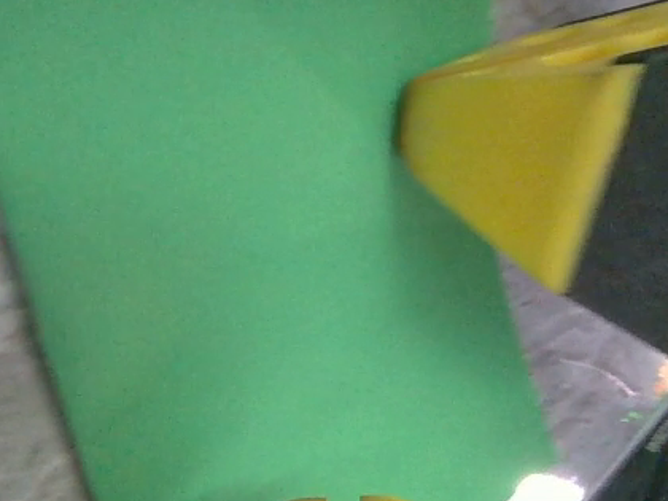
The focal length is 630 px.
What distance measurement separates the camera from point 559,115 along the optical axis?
3.55 inches

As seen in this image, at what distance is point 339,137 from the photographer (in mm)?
106

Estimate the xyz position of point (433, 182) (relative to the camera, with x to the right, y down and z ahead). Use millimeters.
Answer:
(17, -12, 111)

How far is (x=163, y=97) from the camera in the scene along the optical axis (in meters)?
0.082

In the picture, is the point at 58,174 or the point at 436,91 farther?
the point at 436,91

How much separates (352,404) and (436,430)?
0.040 meters

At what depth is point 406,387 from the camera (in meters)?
0.143

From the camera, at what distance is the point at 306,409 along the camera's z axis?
120mm

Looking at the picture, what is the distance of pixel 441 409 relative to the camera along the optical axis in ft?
0.518

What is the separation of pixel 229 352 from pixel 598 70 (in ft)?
0.226

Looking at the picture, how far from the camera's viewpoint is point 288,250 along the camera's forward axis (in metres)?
0.105

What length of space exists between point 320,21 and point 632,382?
0.800ft

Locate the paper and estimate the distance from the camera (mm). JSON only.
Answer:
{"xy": [247, 233], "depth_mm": 98}

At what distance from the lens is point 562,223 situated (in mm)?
94

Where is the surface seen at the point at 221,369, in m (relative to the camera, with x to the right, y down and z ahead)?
(-0.018, 0.020, 0.101)

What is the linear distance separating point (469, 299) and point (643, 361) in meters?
0.170

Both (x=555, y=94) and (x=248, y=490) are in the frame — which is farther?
(x=248, y=490)

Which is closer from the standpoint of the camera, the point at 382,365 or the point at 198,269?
the point at 198,269
